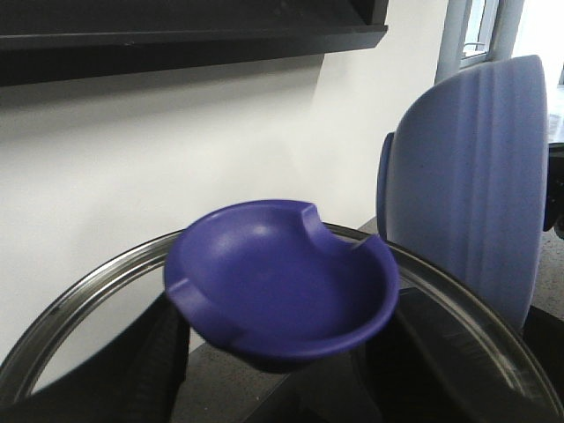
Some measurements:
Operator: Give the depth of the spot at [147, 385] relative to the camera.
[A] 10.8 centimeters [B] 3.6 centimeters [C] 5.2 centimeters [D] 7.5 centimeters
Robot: [D] 7.5 centimeters
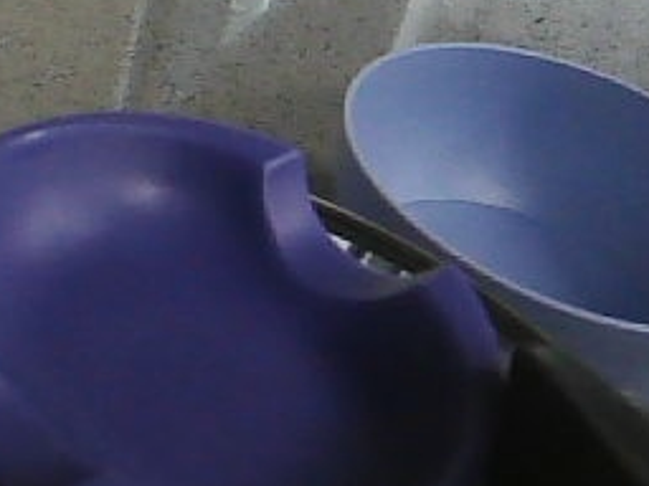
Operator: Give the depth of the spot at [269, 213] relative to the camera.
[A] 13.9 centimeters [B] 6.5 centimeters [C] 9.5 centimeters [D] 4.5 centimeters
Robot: [A] 13.9 centimeters
